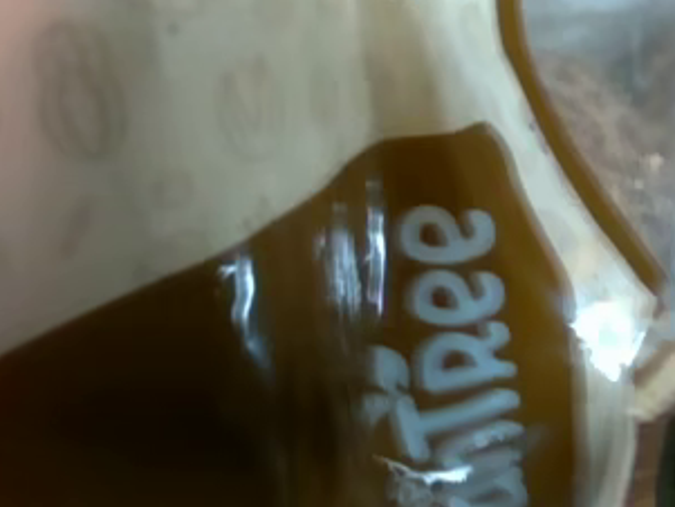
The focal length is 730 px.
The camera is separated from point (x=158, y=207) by 9.3 cm.
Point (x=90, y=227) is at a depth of 8.9 cm.
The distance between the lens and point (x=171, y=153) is 9.1 cm.
